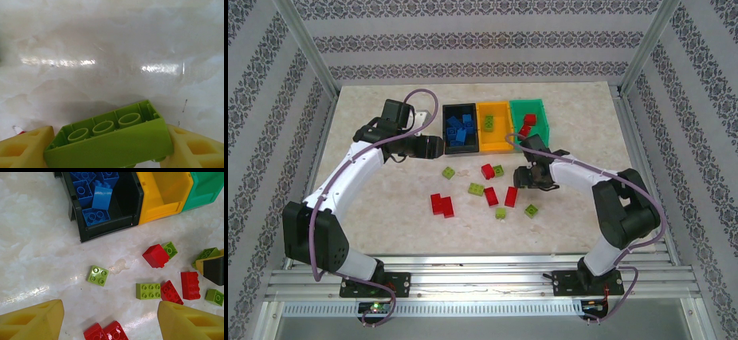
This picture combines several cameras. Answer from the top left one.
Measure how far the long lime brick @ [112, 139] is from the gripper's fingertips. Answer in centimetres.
2.4 cm

